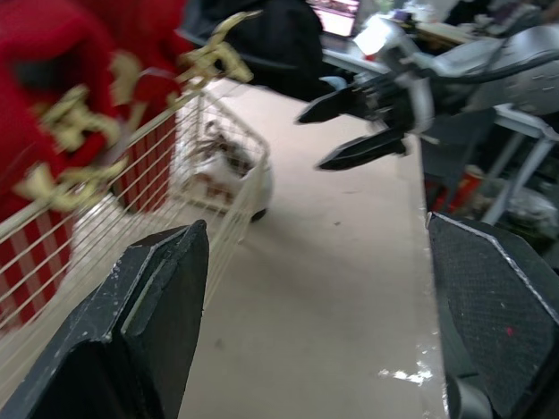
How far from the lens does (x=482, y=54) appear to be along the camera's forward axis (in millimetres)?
306

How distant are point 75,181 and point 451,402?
0.29 metres

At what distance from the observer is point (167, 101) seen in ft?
0.76

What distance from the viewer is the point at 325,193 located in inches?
18.31

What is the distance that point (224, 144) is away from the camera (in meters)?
0.38

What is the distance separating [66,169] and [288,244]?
9.72 inches

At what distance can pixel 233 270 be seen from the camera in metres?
0.32

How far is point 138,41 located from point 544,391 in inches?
8.43

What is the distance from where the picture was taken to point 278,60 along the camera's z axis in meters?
0.84

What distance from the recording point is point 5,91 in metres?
0.12

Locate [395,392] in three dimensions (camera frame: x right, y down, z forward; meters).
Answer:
(0.086, 0.135, 0.258)

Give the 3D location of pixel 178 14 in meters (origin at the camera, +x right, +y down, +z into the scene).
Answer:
(-0.056, -0.109, 0.195)

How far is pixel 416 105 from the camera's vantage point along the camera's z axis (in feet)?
0.98

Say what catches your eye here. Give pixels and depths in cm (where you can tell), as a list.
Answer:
- cream wire basket (232, 127)
- beige bench (342, 297): 32.5 cm

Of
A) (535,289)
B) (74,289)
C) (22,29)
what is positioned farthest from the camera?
(74,289)

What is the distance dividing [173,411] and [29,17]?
140 mm

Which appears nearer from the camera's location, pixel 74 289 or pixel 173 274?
pixel 173 274

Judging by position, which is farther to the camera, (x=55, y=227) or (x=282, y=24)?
(x=282, y=24)
